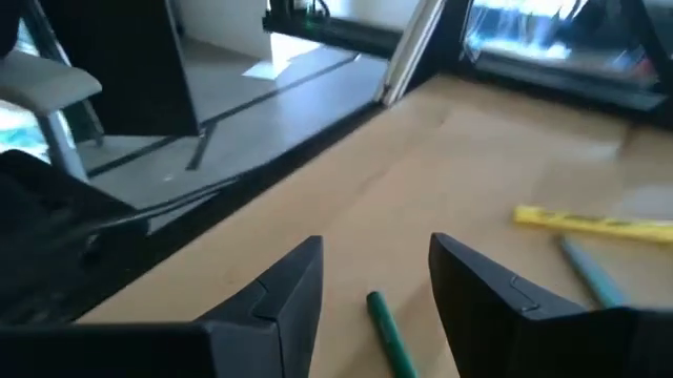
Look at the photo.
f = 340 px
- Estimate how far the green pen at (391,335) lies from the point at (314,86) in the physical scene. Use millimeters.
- 2035 mm
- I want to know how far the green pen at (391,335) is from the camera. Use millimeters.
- 142 mm
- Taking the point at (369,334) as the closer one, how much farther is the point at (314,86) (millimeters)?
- 1906 mm
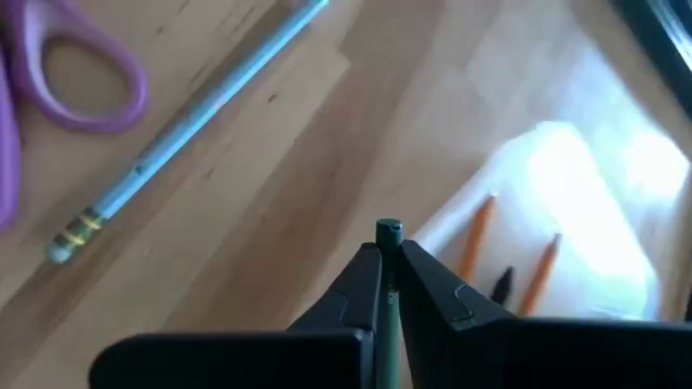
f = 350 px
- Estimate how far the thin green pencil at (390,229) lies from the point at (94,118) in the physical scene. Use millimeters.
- 109 mm
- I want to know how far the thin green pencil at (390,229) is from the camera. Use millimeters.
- 99 mm
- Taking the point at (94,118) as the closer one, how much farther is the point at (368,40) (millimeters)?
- 55 mm
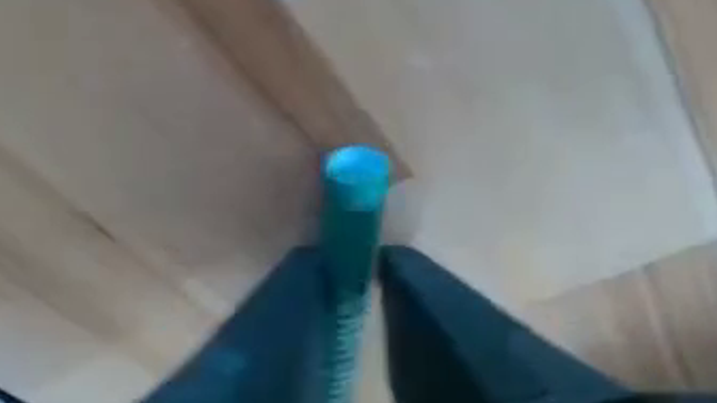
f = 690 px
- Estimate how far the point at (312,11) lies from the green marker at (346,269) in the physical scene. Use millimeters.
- 42 mm
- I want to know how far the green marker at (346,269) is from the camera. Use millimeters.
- 101 mm
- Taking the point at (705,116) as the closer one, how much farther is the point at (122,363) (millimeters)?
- 29 mm
